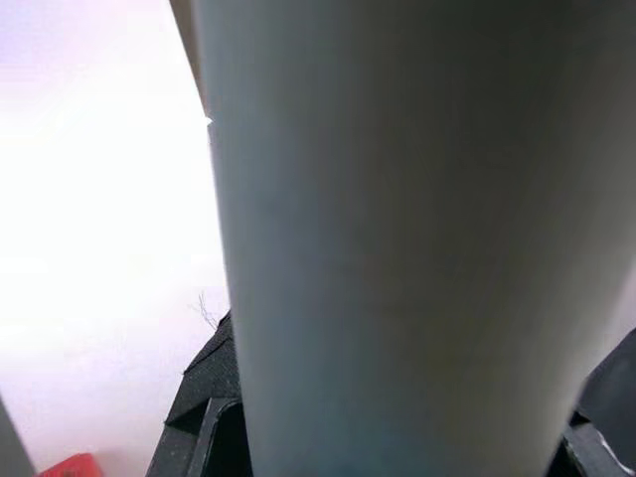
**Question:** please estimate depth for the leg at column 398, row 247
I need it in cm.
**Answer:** about 5 centimetres

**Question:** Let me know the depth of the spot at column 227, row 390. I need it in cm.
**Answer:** about 7 centimetres

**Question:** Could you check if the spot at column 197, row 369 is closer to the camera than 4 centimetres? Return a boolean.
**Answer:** false

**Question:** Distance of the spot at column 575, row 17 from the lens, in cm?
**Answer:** about 4 centimetres

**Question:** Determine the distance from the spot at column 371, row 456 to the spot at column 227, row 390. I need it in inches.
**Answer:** about 1 inch

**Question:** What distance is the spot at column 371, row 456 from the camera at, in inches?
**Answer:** about 2 inches

